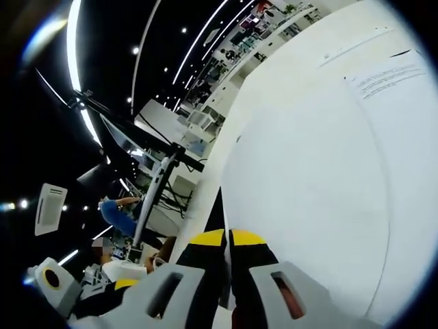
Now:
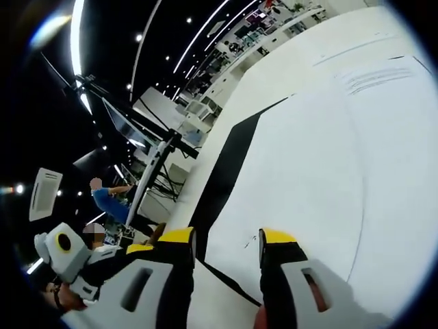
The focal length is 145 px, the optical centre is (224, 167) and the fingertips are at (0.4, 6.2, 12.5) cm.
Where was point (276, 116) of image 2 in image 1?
[281, 121]
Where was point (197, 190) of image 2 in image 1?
[206, 207]
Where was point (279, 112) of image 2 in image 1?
[284, 117]
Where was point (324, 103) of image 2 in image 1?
[335, 108]
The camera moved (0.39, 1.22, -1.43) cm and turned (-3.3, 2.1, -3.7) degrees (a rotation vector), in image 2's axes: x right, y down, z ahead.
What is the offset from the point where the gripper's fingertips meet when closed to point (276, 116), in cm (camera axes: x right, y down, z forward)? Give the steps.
Match in image 1: (281, 121)
Lens distortion: small
Without the rotation = (281, 121) rotated by (3.3, -2.1, 3.7) degrees = (279, 116)
Parallax in x = 279 − 276 = 3 px, too small to triangulate
Depth by eye ≈ 24.0 cm
Right of the camera ≈ 9.4 cm
Down from the camera ≈ -9.3 cm
Offset = (right, down, depth) − fingertips = (9.4, -9.3, 24.0) − (0.4, 6.2, 12.5) = (9.0, -15.5, 11.5) cm
Between the fingers? no
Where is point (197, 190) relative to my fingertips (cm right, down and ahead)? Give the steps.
Match in image 1: (206, 207)
Lens distortion: small
Without the rotation = (206, 207) rotated by (3.3, -2.1, 3.7) degrees = (199, 197)
Parallax in y = 197 − 190 = 7 px, too small to triangulate
Depth by eye ≈ 34.7 cm
Right of the camera ≈ -6.6 cm
Down from the camera ≈ 5.7 cm
Offset = (right, down, depth) − fingertips = (-6.6, 5.7, 34.7) − (0.4, 6.2, 12.5) = (-7.0, -0.5, 22.2) cm
Between the fingers? no
